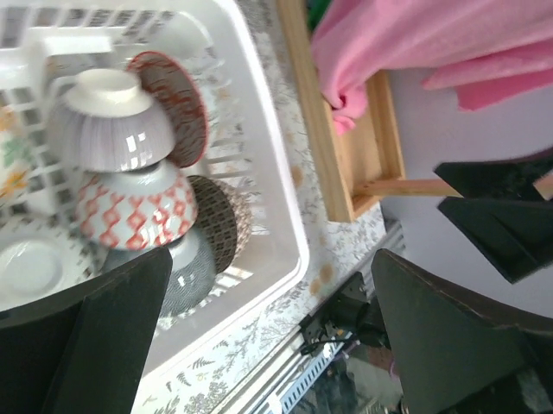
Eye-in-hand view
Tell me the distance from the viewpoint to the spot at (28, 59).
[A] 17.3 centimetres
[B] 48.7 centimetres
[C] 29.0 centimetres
C
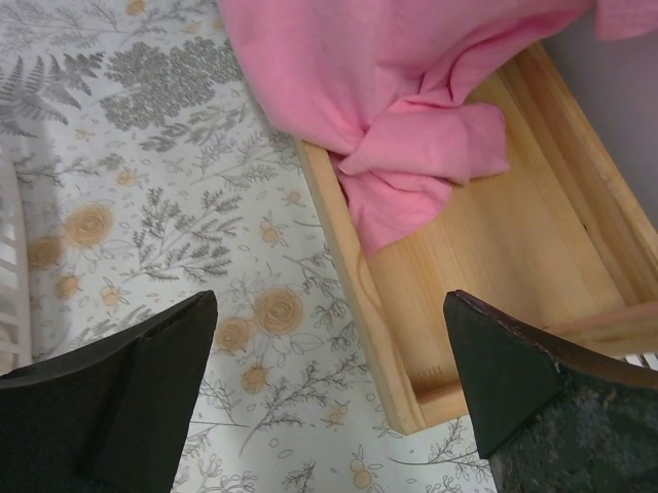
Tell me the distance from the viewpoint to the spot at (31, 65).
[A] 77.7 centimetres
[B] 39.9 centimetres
B
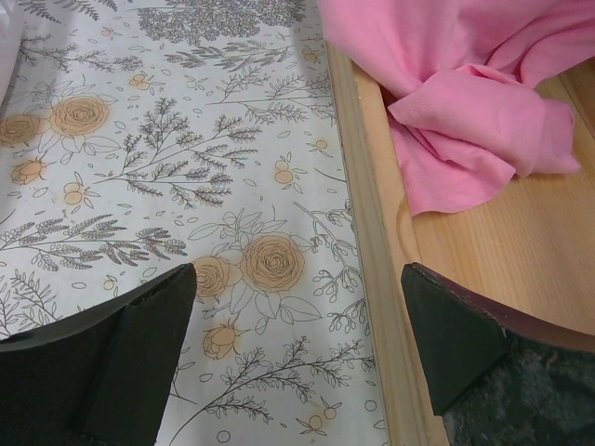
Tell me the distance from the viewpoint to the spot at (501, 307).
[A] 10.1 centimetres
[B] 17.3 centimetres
A
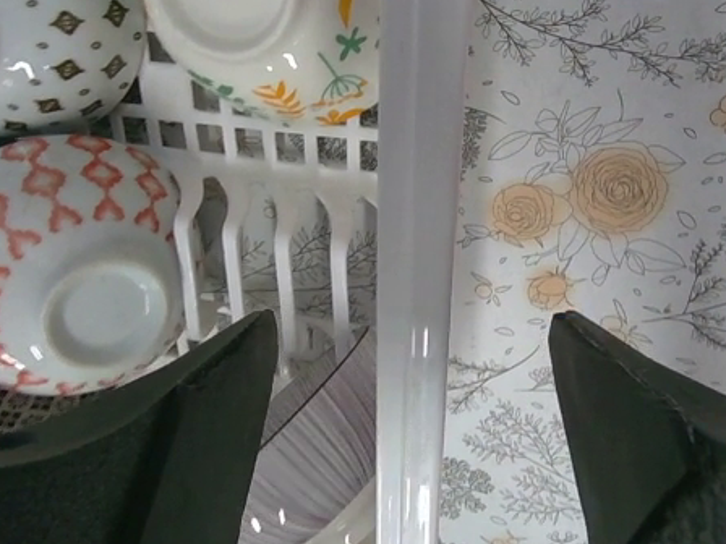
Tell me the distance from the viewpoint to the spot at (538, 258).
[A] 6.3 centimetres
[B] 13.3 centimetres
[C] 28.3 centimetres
C
